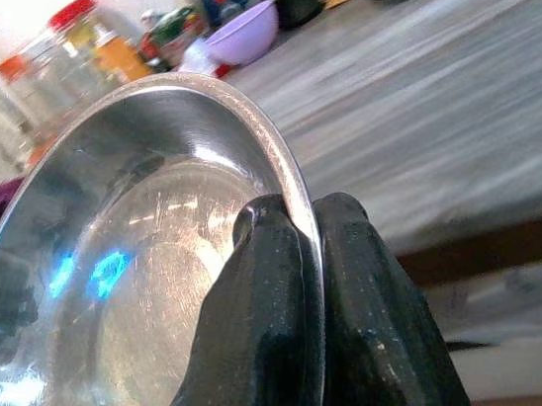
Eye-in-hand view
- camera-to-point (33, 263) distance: 17.7 centimetres
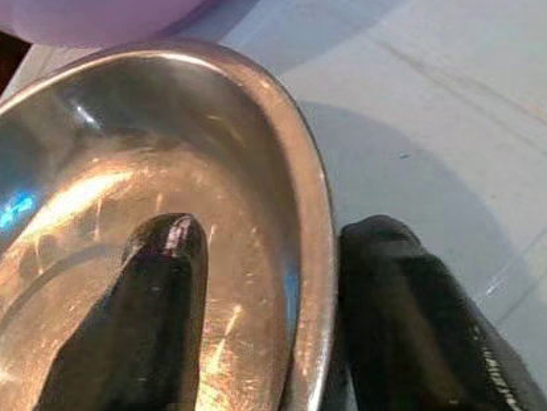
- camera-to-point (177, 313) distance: 7.0 centimetres
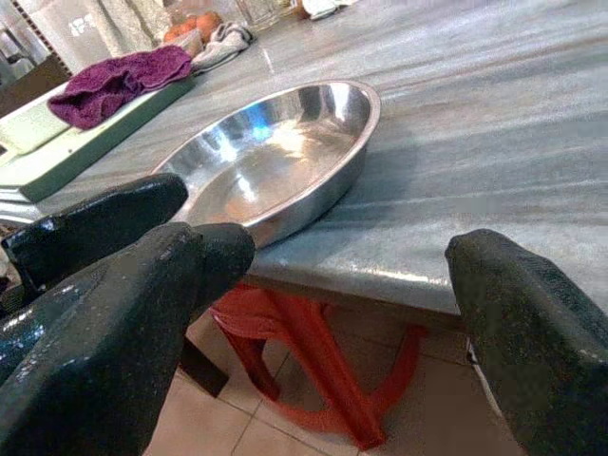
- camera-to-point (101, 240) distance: 15.8 centimetres
